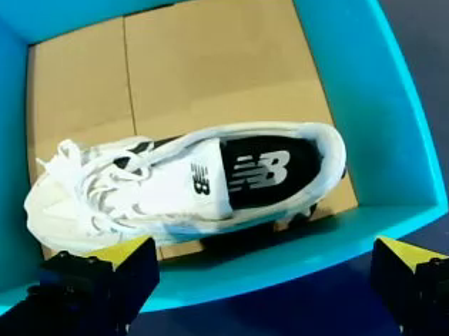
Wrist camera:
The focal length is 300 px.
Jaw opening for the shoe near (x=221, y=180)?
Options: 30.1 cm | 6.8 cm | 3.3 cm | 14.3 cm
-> 6.8 cm
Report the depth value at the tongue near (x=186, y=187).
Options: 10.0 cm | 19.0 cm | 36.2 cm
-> 19.0 cm
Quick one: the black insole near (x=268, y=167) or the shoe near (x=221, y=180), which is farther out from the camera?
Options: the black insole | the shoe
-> the black insole
